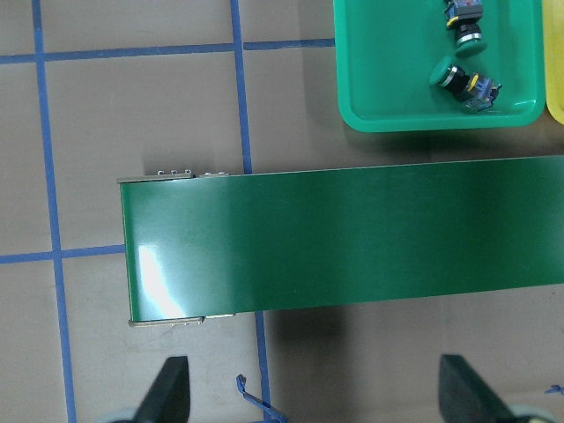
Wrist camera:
The depth of point column 358, row 384 is 53 cm.
The depth of point column 504, row 76 is 54 cm.
The depth of point column 516, row 87 is 53 cm.
The depth of point column 136, row 191 is 43 cm.
The depth of point column 389, row 220 is 45 cm.
The depth of point column 50, row 45 is 49 cm.
The estimated depth of point column 478, row 355 from the camera is 54 cm.
The segment joining point column 389, row 220 and point column 136, row 191 has a length of 28 cm.
